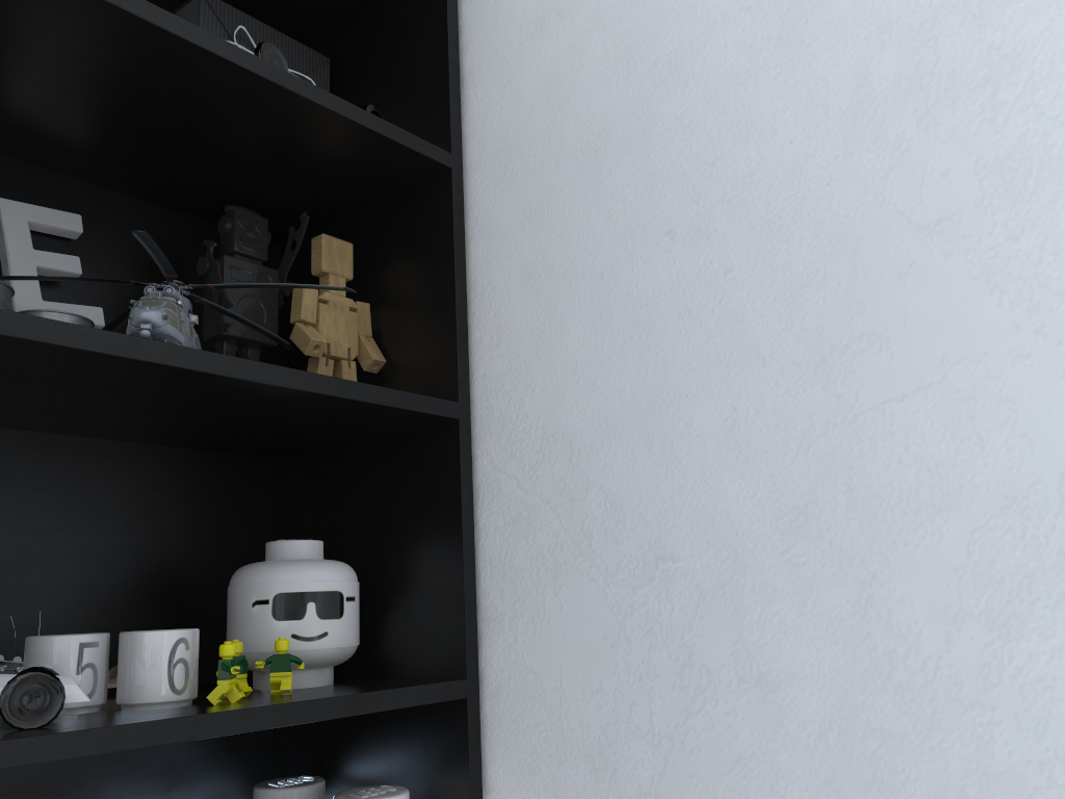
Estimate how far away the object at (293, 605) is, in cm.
100.7
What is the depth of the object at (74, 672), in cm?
80.8
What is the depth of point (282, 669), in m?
0.874
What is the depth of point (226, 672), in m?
0.804
